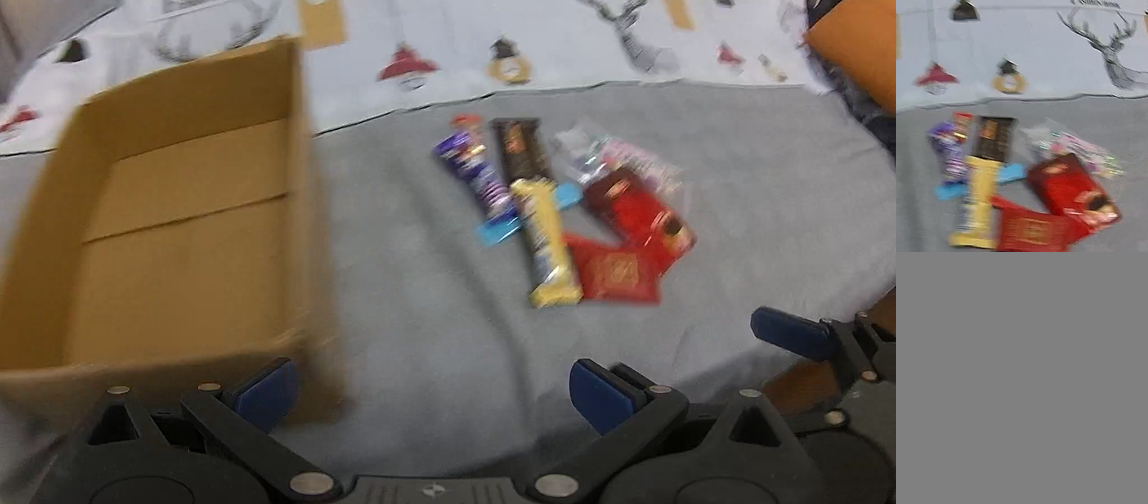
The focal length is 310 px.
The distance from the camera to the red bag at <1072, 191> is 14.4 inches.
The distance from the camera to the spot at pixel <1047, 20> is 25.2 inches.
The distance from the camera to the yellow bar at <976, 208> is 13.1 inches.
The distance from the camera to the red flat packet at <1031, 229> is 12.8 inches.
The distance from the camera to the spot at pixel <1082, 208> is 13.8 inches.
The distance from the camera to the spot at pixel <1054, 35> is 25.0 inches.
Measured from the camera, the closer of the spot at pixel <995, 0> and the spot at pixel <1000, 133> is the spot at pixel <1000, 133>.
The distance separating the spot at pixel <1054, 35> and the red bag at <1072, 191> is roughly 14.9 inches.
